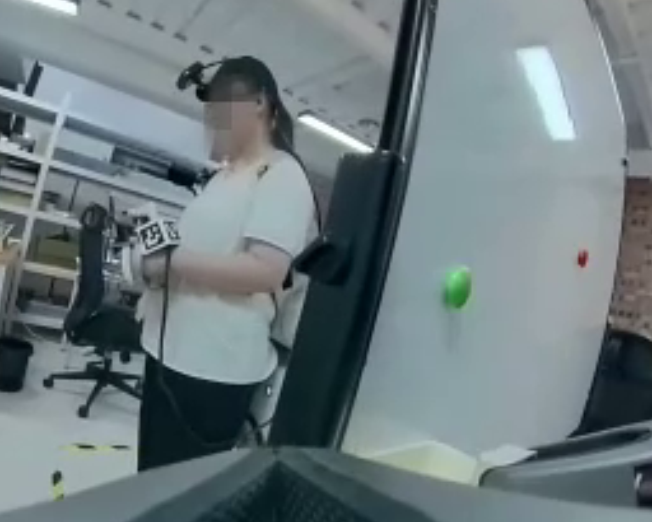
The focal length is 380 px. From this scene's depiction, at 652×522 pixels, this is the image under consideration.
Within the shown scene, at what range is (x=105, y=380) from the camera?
2.306 metres

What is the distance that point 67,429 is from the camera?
183.3cm

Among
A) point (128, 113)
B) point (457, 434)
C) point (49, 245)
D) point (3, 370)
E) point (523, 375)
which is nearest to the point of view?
point (457, 434)

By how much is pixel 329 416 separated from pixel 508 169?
0.294 meters

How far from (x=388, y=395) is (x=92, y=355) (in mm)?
3316

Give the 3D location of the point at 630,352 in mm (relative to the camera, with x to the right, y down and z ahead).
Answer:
(1420, 425, 1559)

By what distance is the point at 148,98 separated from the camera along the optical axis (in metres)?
4.004

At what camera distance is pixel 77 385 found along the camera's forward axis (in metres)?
2.364

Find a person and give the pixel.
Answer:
(217, 281)

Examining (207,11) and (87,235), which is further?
(207,11)

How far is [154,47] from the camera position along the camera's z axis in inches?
137.31

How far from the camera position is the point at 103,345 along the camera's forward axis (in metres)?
2.259

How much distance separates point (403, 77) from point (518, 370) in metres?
0.391

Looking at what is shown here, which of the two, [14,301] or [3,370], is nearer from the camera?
[3,370]

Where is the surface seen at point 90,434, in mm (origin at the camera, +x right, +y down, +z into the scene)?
(-1356, 1039, 1897)

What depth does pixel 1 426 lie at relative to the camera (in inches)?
61.70

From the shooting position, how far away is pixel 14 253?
6.991ft

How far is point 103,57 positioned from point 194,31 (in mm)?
1079
